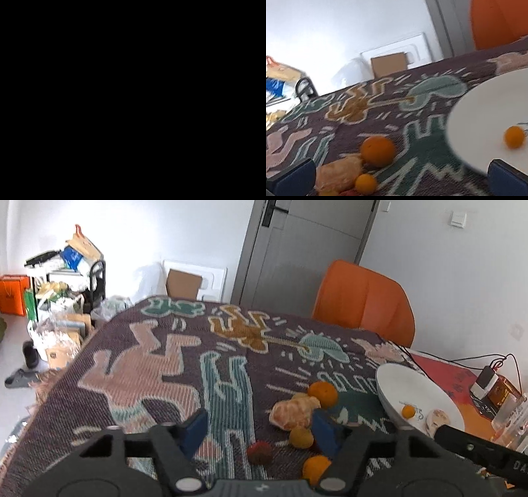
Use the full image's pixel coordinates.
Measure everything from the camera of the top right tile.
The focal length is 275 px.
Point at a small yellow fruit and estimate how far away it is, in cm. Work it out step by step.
Position in the image: (366, 184)
Edge pixels: (358, 177), (374, 193)
Span in pixels = √((374 − 358)² + (193 − 177)²) = 23 px
Actual span ≈ 2.5 cm
Distance from the camera = focal length × actual span ÷ span in pixels = 275 × 2.5 ÷ 23 = 29.9 cm
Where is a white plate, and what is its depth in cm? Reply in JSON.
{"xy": [520, 91], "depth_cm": 33.1}
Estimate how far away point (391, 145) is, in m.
0.329
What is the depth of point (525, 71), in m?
0.341
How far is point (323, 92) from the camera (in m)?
2.080
